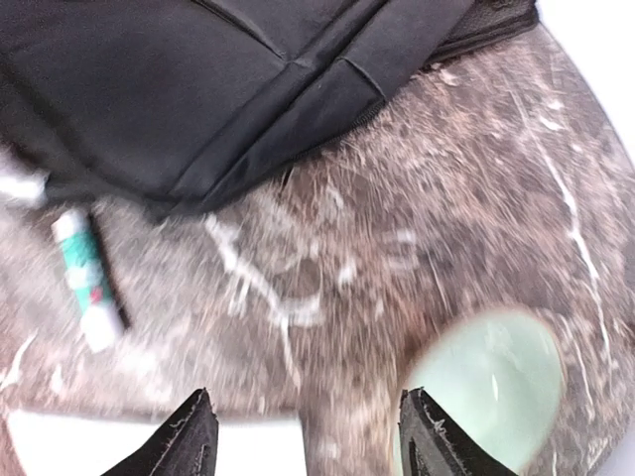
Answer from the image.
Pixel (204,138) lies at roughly 14 cm from the camera.
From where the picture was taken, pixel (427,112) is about 22 cm away.
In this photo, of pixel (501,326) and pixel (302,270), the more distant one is pixel (302,270).
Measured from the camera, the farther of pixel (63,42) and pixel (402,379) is pixel (402,379).
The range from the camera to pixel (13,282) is 18 cm.
